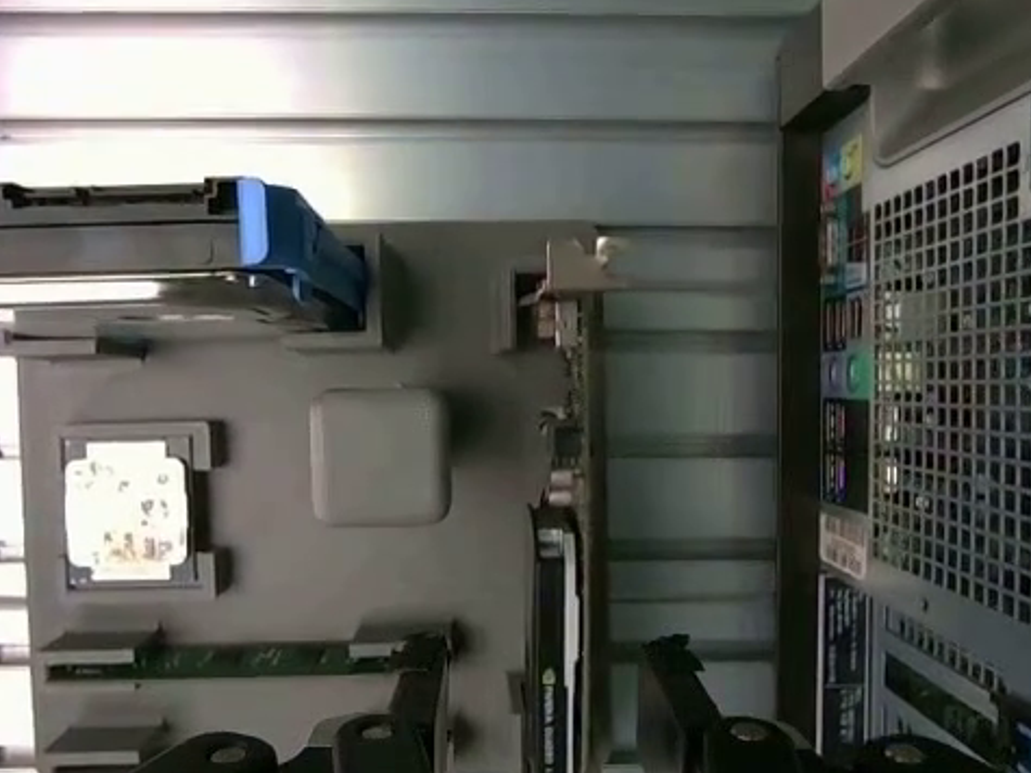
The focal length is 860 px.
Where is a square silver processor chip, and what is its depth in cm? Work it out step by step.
Location: (131, 489)
Edge pixels: (125, 442), (130, 581)
Size in pixels = sqrt((130 - 125)^2 + (581 - 442)^2) = 139 px
Real size ≈ 5.0 cm
Depth = focal length * real size / size in pixels = 860 * 5.0 / 139 = 30.9 cm
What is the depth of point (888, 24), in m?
0.225
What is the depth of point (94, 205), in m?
0.168
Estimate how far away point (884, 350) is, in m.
0.262
